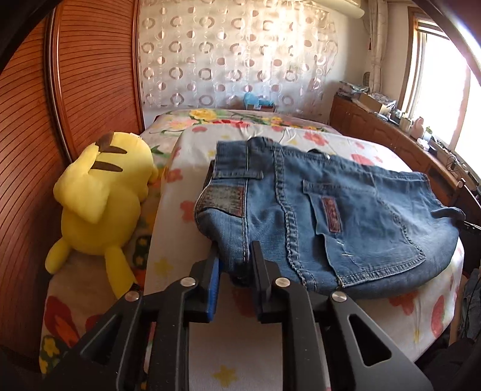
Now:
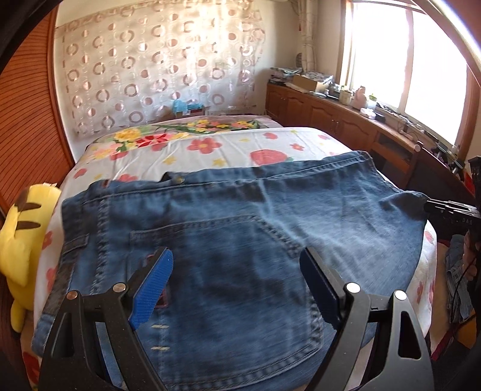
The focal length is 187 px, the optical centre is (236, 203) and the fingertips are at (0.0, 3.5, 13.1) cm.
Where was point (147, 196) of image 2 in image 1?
[309, 160]
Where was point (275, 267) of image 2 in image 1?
[389, 224]
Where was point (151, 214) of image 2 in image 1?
[316, 173]
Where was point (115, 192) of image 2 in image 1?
[284, 149]
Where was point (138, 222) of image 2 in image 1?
[307, 175]
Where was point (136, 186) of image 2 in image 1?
[299, 150]
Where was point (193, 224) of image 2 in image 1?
[346, 187]
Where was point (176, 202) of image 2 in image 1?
[327, 170]
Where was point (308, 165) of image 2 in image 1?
[392, 173]
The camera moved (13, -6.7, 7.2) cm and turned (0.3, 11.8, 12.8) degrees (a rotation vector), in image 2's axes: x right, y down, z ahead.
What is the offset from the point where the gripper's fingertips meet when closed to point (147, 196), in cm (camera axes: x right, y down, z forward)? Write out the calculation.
Match in image 1: (309, 160)
Lens distortion: too large to triangulate
Depth by eye ≈ 18.2 cm
Right of the camera ≈ -9.4 cm
Down from the camera ≈ -0.7 cm
From the fingertips = (right, down, depth) − fingertips = (-9.4, -0.7, 18.2) − (0.0, 3.5, 13.1) = (-9.4, -4.2, 5.1) cm
Is that point where the fingertips would close? no
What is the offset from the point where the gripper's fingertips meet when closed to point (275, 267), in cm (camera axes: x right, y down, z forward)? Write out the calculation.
Match in image 1: (389, 224)
Lens distortion: too large to triangulate
Depth by eye ≈ 15.0 cm
Right of the camera ≈ 3.4 cm
Down from the camera ≈ 5.5 cm
From the fingertips = (right, down, depth) − fingertips = (3.4, 5.5, 15.0) − (0.0, 3.5, 13.1) = (3.4, 2.0, 1.9) cm
Is that point where the fingertips would close? no
